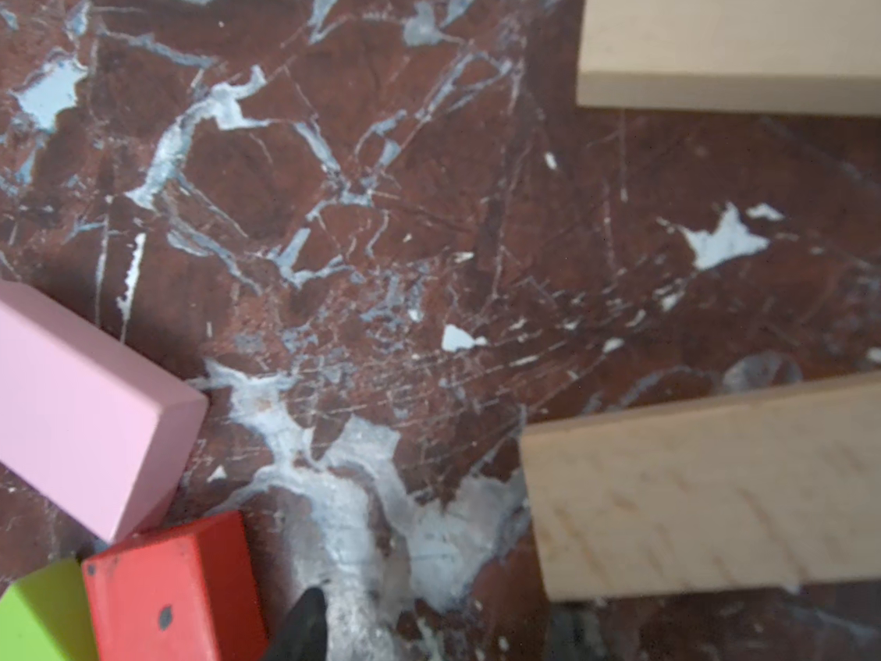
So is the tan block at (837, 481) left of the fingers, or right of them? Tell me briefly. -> For alignment with the tan block at (837, 481), the direction of travel is right.
